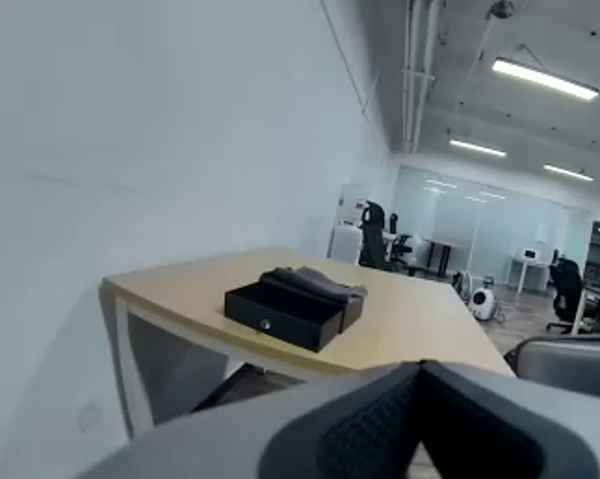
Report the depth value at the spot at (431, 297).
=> 97 centimetres
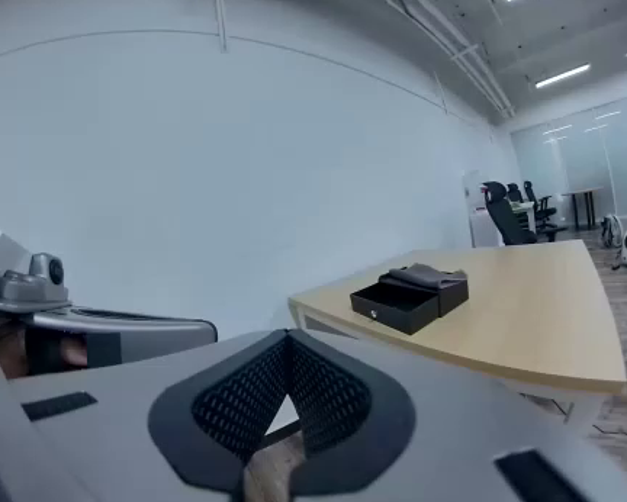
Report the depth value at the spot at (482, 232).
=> 195 centimetres
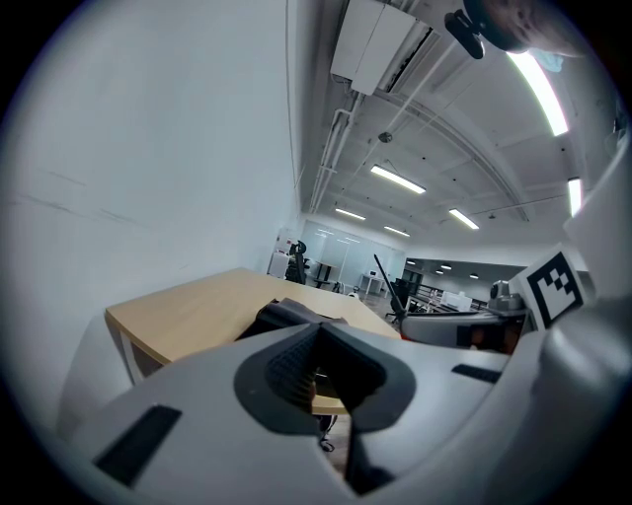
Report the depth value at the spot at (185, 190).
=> 40 centimetres
